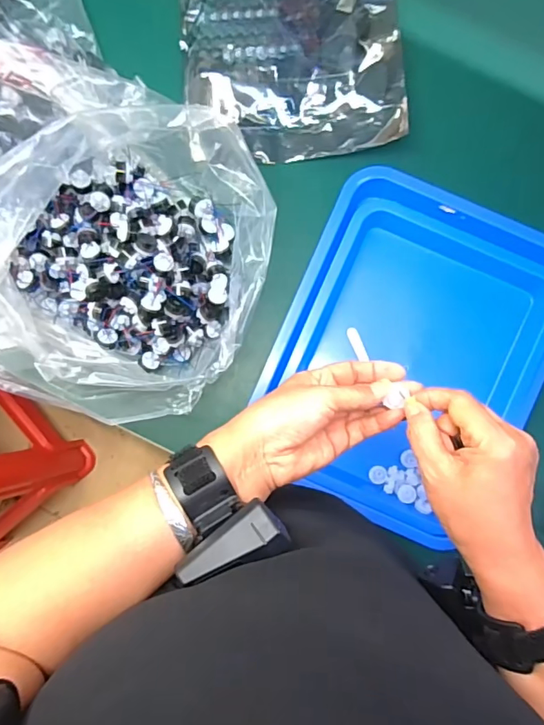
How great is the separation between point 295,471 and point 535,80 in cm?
71.1

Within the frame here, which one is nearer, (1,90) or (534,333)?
(1,90)

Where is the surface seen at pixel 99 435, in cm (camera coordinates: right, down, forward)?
(-49.5, 21.4, 136.9)

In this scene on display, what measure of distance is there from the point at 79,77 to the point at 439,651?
623 mm

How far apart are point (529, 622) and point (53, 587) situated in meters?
0.29

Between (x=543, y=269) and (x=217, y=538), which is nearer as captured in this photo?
(x=217, y=538)

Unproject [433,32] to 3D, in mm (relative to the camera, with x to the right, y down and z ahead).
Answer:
(244, -494, 770)

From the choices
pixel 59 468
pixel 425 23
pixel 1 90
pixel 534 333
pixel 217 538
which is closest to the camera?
pixel 217 538

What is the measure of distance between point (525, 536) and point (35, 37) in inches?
27.06

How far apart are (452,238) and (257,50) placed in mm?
326

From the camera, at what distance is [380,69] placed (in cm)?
59.6

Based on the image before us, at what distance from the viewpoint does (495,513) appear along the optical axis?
306 mm

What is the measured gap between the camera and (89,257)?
0.54 m

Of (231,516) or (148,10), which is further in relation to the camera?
(148,10)

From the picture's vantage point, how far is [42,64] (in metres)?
0.53

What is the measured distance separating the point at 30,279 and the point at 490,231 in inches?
20.98

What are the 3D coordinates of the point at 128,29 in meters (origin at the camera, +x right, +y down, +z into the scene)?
(-0.222, -0.509, 0.781)

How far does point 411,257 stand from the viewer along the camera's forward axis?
60.5cm

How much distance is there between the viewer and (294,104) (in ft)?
1.97

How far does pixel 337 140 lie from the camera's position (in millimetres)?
601

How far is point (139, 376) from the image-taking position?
0.54m

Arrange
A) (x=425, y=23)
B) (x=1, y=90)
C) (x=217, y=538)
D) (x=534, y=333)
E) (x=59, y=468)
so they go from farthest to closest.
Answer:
(x=59, y=468) → (x=425, y=23) → (x=534, y=333) → (x=1, y=90) → (x=217, y=538)

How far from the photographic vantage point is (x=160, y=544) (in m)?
0.30
